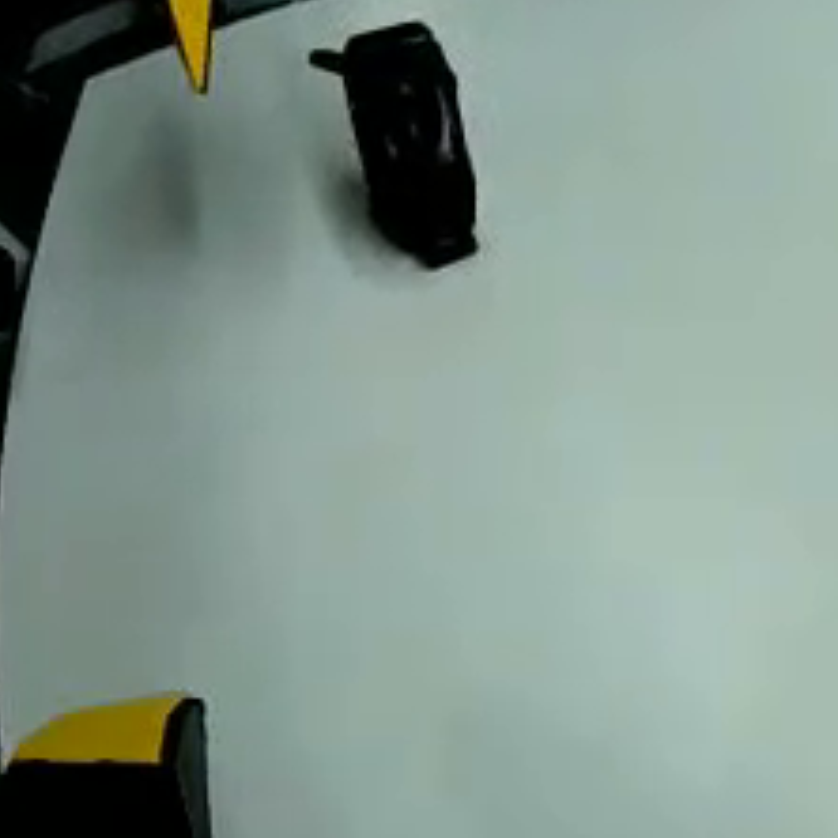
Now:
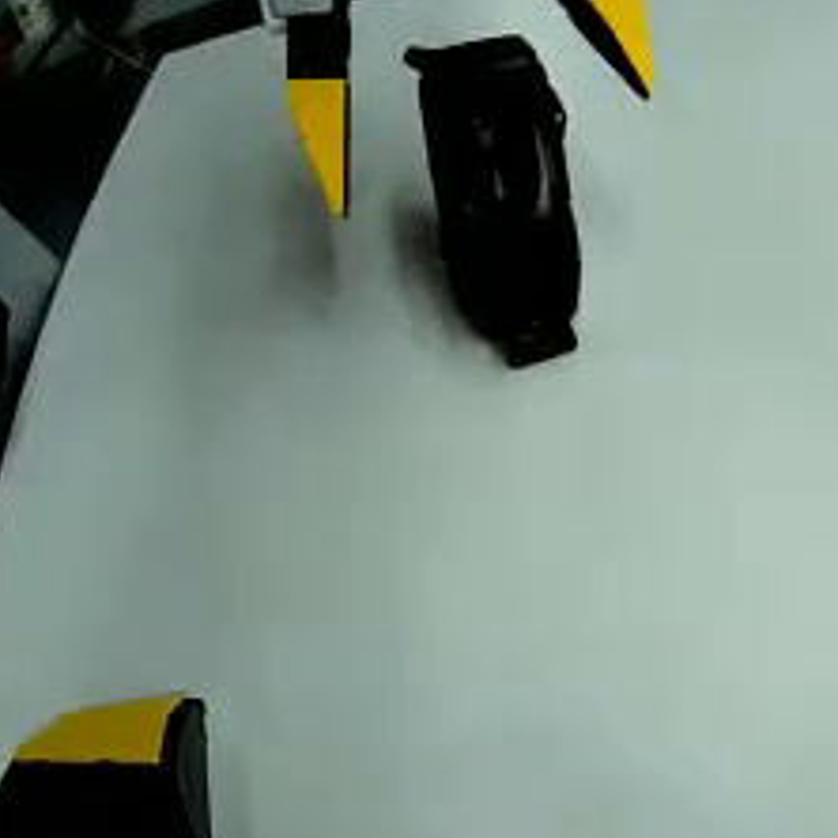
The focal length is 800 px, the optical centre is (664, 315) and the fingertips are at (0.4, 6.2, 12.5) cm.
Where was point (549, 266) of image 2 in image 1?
[453, 195]
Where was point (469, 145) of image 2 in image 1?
[390, 95]
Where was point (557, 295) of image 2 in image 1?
[460, 212]
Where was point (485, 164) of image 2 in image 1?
[402, 111]
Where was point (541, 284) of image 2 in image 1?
[448, 205]
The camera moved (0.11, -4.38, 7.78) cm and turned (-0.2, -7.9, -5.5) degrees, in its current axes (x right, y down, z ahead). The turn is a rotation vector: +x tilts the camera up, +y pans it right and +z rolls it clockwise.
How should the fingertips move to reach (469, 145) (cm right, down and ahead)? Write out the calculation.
Match in image 1: (390, 95)
Lens distortion: too large to triangulate
Depth by eye ≈ 25.6 cm
Right of the camera ≈ -6.5 cm
Down from the camera ≈ -5.7 cm
From the fingertips = (right, down, depth) - fingertips = (-6.5, -5.7, 25.6) - (0.4, 6.2, 12.5) = (-6.9, -11.9, 13.1) cm
Between the fingers? no
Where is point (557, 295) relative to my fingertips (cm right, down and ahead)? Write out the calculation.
Match in image 1: (460, 212)
Lens distortion: small
Corrected for the turn = (460, 212) rotated by (0.2, 7.9, 5.5) degrees = (585, 198)
Parallax in y = 198 - 295 = -97 px
Pixels from centre = 198 - 315 = -117 px
Depth = (focal length · move down - pixels from centre · move ahead) / parallax = (800 · (-4.38) - (-117) · 7.78) / (-97) = (-3504 - (-910.26)) / (-97) = -2593.74 / (-97) = 26.7 cm
Right of the camera = (x - centre x) · depth / focal length = (557 - 664) · 26.7 / 800 = -3.6 cm
Down from the camera = (y - centre y) · depth / focal length = (295 - 315) · 26.7 / 800 = -0.7 cm
From the fingertips = (right, down, depth) - fingertips = (-3.6, -0.7, 26.7) - (0.4, 6.2, 12.5) = (-4.0, -6.9, 14.2) cm
Between the fingers? no
